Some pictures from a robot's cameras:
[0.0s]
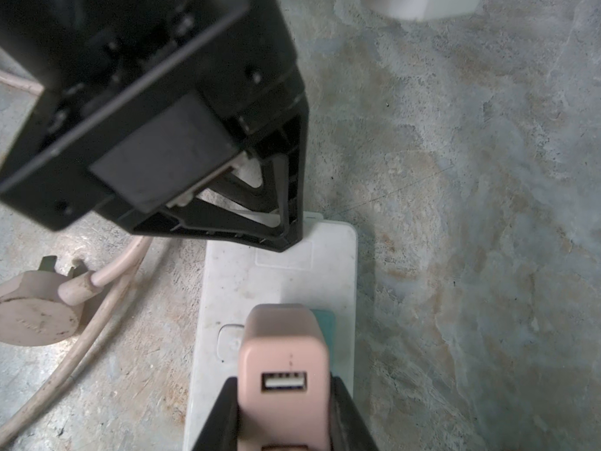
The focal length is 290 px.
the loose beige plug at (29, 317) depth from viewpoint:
12.4 cm.
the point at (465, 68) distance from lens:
22.3 cm.
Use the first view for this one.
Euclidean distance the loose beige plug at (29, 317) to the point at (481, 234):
25.5 cm.
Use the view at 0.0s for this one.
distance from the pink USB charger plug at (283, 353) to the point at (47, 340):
13.7 cm.
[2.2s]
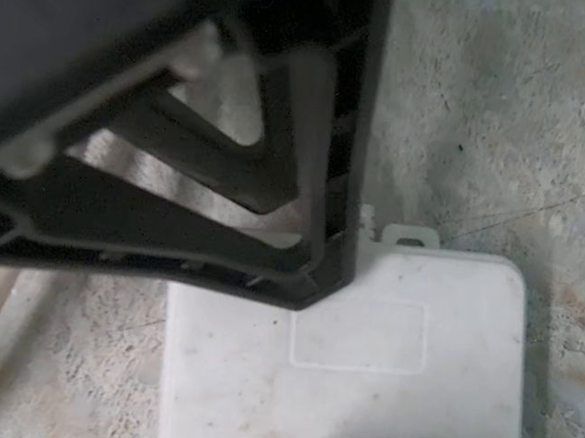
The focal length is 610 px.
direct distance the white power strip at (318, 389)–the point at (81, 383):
6.0 cm.
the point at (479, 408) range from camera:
12.5 cm.
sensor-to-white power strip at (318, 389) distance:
12.3 cm.
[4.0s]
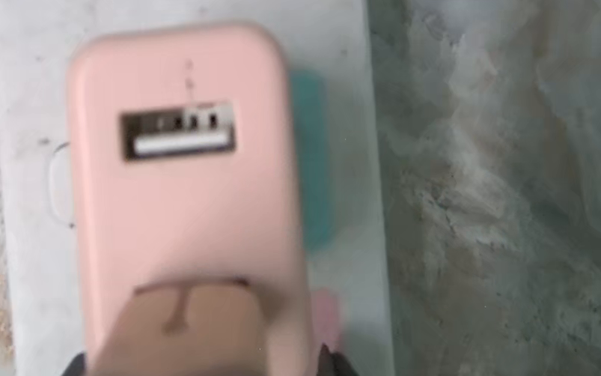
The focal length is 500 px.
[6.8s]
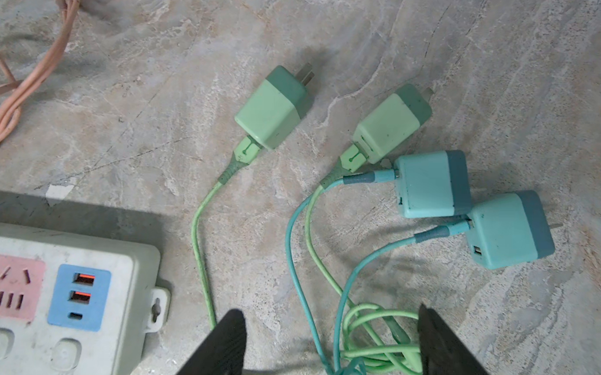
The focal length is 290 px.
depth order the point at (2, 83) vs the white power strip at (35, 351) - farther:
The point at (2, 83).
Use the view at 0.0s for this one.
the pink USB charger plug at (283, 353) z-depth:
7.8 cm.
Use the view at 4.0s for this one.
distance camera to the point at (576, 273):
16.0 cm.
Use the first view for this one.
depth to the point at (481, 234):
20.2 cm.
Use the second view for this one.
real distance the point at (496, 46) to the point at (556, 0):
2.4 cm.
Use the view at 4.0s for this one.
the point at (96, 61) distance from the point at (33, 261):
6.1 cm.
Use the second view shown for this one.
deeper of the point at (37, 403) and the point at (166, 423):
The point at (37, 403).
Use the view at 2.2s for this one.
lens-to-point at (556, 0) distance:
17.7 cm.
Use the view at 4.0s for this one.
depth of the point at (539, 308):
15.9 cm.
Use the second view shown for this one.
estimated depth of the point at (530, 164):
16.9 cm.
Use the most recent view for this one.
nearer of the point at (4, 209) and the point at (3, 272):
The point at (3, 272).
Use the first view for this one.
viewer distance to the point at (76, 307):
13.4 cm.
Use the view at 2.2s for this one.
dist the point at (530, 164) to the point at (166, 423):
11.6 cm.
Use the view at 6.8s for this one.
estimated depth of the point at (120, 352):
19.9 cm.
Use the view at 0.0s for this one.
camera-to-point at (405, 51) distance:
21.7 cm.
